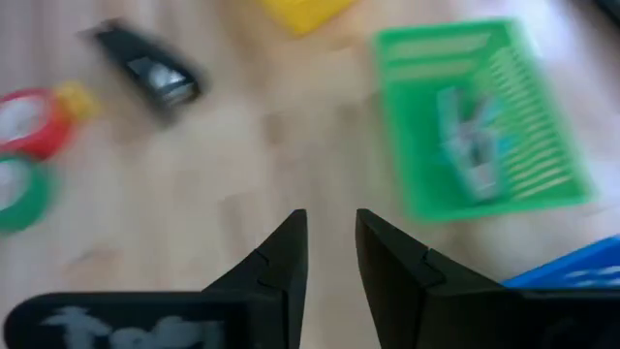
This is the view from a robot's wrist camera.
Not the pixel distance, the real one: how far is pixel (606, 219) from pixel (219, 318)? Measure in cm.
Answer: Roughly 32.0 cm.
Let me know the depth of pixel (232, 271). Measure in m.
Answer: Its depth is about 0.065 m.
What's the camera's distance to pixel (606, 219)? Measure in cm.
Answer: Around 24.3 cm.
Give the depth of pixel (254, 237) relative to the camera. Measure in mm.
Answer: Around 246 mm.
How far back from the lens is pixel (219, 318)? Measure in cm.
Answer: Around 3.6 cm.
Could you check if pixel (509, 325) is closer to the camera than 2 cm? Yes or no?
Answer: No
